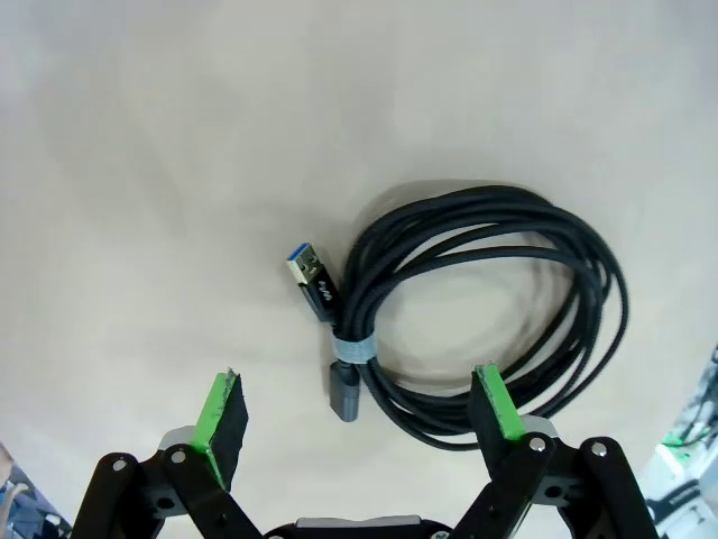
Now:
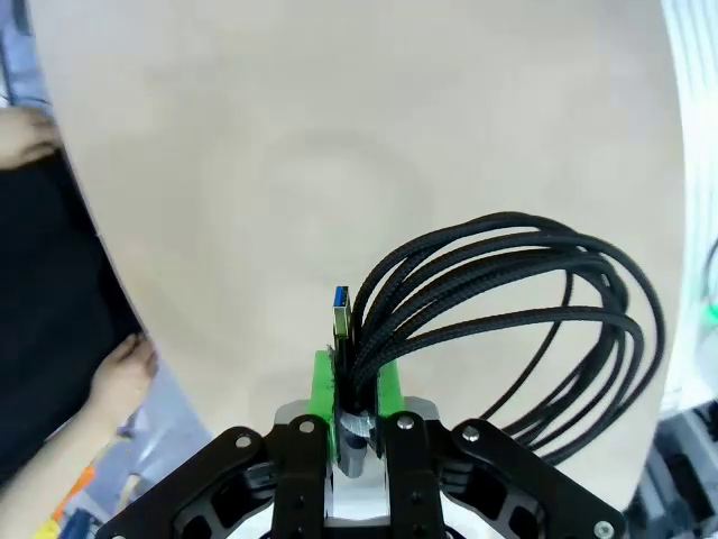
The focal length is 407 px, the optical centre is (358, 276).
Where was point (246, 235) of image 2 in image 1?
[129, 399]
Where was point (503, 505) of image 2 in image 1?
on the gripper
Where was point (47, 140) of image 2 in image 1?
out of view
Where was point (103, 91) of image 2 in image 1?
out of view
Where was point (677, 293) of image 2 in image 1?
[643, 463]
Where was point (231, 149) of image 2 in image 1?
[106, 278]
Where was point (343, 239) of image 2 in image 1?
[281, 431]
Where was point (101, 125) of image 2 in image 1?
out of view
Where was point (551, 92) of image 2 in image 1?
[635, 281]
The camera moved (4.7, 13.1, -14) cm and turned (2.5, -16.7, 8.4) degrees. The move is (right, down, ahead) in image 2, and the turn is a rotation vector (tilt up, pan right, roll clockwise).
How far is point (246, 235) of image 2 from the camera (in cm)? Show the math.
Match in image 1: (129, 399)
Lens distortion: too large to triangulate
Depth by eye ≈ 36.4 cm
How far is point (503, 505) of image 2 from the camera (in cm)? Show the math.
Match in image 1: it moves with the camera, so can't triangulate
Depth by eye ≈ 8.8 cm
